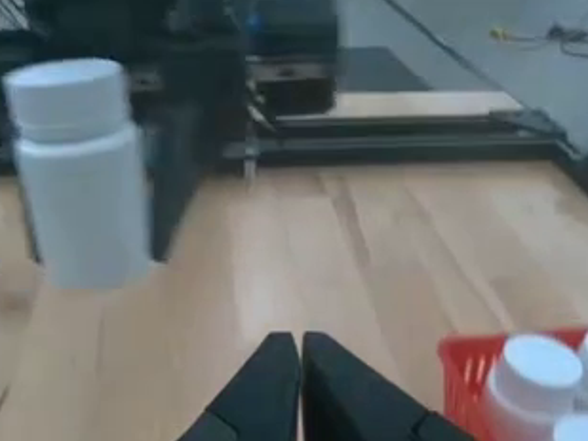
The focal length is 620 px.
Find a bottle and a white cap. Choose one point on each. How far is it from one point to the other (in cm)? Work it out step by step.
Bottle: at (78, 154), depth ≈ 19.6 cm
White cap: at (65, 95), depth ≈ 18.9 cm
Offset in the image plane ≈ 1.7 cm
Depth offset = 19.6 - 18.9 = 0.7 cm
Total distance = √(offset in the image plane² + depth offset²) = √(1.7² + 0.7²) = 1.8 cm
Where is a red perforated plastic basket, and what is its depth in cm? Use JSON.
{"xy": [467, 352], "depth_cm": 32.8}
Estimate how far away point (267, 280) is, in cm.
46.1
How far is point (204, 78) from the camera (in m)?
0.235
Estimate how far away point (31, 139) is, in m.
0.198
